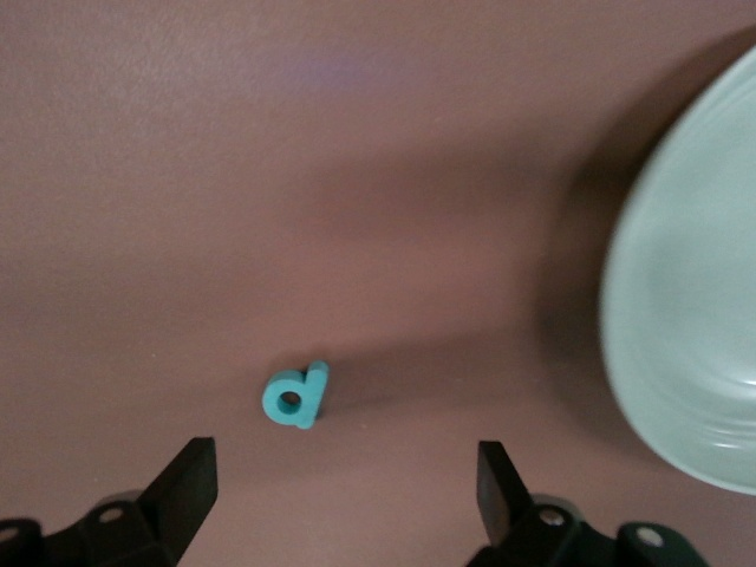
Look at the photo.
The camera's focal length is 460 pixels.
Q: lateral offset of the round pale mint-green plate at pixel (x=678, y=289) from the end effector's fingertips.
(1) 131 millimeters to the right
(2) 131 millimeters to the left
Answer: (1) 131 millimeters to the right
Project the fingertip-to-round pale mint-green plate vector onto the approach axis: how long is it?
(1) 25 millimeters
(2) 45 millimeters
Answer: (1) 25 millimeters
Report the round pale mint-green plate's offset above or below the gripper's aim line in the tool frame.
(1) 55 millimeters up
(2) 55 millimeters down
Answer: (1) 55 millimeters up
